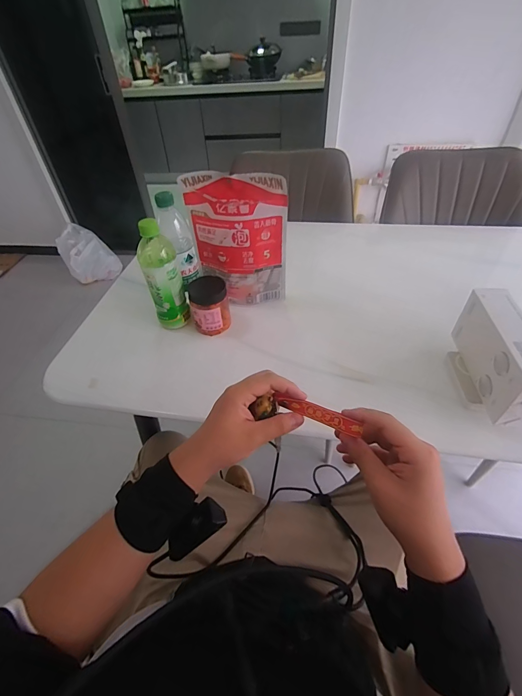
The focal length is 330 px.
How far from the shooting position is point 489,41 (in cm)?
146.3

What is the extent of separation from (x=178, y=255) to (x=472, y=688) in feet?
2.13

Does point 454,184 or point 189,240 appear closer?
point 189,240

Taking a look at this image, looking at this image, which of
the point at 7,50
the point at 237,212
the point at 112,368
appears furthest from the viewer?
the point at 7,50

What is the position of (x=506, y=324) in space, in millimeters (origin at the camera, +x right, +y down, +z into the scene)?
(337, -35, 463)

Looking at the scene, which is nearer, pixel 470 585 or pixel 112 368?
pixel 470 585

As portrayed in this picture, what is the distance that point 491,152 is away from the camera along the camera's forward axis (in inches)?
36.64

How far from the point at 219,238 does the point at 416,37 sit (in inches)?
67.39

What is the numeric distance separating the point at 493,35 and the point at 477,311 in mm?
1795

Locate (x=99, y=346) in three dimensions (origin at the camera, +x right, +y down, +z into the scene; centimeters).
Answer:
(-31.9, -0.6, 63.5)

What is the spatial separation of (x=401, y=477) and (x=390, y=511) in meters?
0.03

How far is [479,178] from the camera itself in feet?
3.16

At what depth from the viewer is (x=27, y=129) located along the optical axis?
69.57 inches

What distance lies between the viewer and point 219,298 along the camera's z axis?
1.963 ft

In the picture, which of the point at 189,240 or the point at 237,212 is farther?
the point at 189,240

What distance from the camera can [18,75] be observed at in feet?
5.51

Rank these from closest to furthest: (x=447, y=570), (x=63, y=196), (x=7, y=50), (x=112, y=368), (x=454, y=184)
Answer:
(x=447, y=570), (x=112, y=368), (x=454, y=184), (x=7, y=50), (x=63, y=196)

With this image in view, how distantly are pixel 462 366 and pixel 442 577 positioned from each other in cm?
35.1

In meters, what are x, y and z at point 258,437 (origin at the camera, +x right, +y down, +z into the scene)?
(-0.004, 0.091, 0.346)

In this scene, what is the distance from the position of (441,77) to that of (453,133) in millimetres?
286

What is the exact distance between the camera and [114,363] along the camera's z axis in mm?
623

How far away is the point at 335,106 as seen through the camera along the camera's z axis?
5.241ft

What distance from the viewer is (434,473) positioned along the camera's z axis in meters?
0.30
